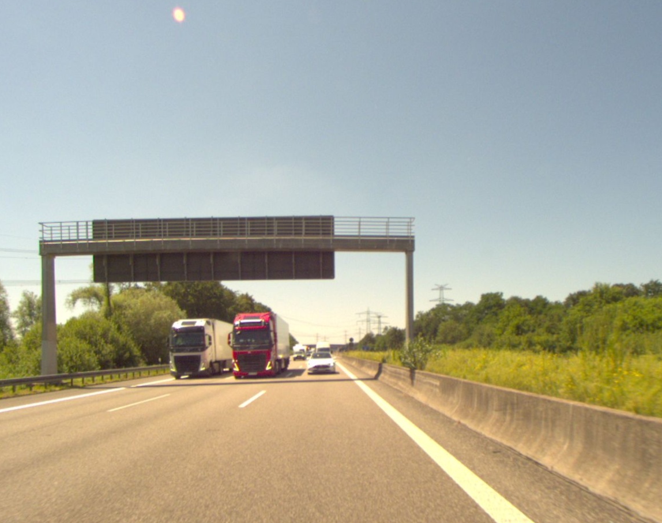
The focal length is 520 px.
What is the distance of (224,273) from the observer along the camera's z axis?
2953cm

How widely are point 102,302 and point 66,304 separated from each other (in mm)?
4033

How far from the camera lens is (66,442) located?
9.72m

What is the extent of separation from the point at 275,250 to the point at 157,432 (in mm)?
18516

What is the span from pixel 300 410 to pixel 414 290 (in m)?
15.3

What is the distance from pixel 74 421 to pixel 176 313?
47121 mm

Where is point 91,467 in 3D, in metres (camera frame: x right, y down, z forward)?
(-3.65, 3.09, 7.46)

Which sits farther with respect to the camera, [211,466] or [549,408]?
[211,466]

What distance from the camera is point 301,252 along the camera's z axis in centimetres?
2970

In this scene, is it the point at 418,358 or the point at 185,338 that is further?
the point at 185,338

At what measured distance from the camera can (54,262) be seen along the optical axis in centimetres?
2896

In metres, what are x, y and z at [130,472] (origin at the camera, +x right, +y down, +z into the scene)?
(-2.86, 2.96, 6.96)

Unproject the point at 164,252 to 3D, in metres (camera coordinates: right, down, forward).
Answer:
(-9.35, -0.41, 29.59)

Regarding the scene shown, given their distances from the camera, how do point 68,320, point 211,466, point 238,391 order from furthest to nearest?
point 68,320, point 238,391, point 211,466

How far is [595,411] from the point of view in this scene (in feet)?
20.0

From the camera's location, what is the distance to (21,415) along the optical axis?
14919 millimetres

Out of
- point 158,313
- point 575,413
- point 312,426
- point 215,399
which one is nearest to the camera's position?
point 575,413

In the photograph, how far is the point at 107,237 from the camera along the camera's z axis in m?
28.9

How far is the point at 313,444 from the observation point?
8.71 meters

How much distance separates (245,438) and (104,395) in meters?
14.2

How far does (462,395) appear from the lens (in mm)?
10607

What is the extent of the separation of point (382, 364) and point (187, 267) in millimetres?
12101

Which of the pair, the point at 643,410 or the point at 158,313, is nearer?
the point at 643,410
